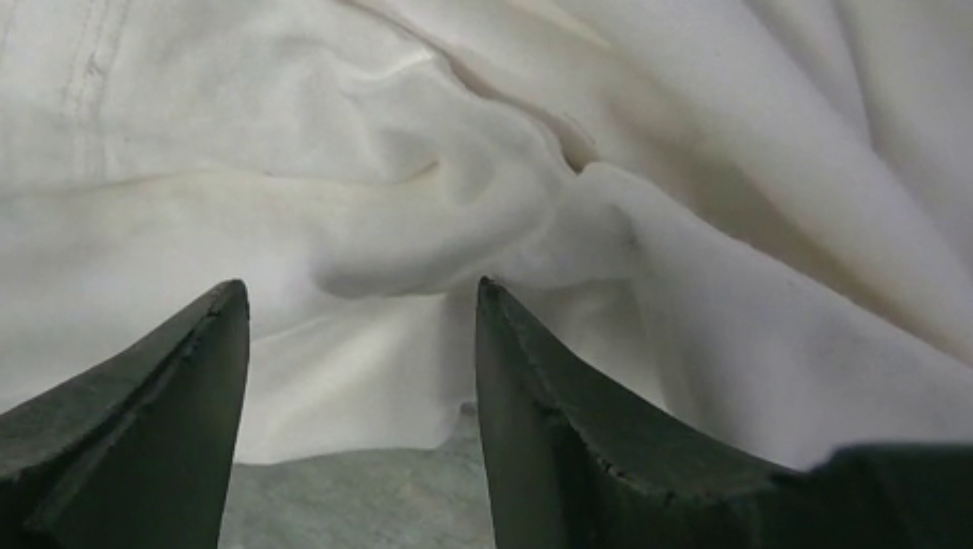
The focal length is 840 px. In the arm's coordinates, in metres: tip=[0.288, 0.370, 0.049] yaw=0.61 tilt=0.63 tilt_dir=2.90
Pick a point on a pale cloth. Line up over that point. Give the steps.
Pale cloth: pixel (634, 5)
Going straight down, the gripper lands at: (383, 278)
Error right in the image: about 0.040 m
Error up in the image: about 0.054 m
Image right, in the arm's axes = (cos(yaw), sin(yaw)) = (cos(0.61), sin(0.61)) = (0.820, 0.573)
Image up, in the arm's axes = (-sin(yaw), cos(yaw)) = (-0.573, 0.820)
Move = error right * image right + error up * image up = 0.040 * (0.820, 0.573) + 0.054 * (-0.573, 0.820) = (0.002, 0.067) m
Target = tip + move = (0.288, 0.370) + (0.002, 0.067) = (0.290, 0.437) m
Distance to move = sqrt(0.002^2 + 0.067^2) = 0.067 m
Lined up to begin with (within 0.02 m)? 0.067 >= 0.02, so no
